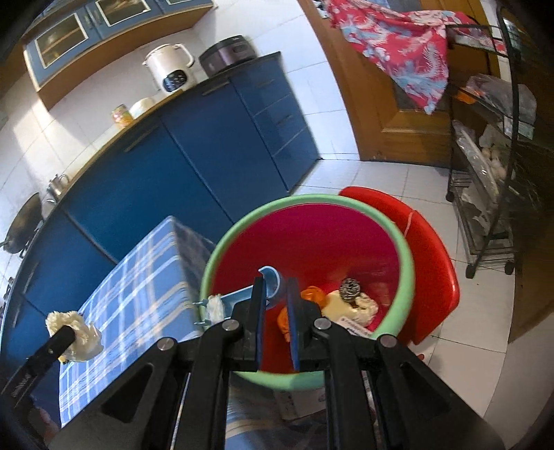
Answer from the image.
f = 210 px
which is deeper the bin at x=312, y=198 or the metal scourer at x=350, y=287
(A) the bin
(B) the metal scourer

B

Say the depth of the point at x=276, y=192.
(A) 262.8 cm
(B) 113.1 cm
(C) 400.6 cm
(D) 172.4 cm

B

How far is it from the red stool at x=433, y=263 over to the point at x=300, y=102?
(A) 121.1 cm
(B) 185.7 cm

A

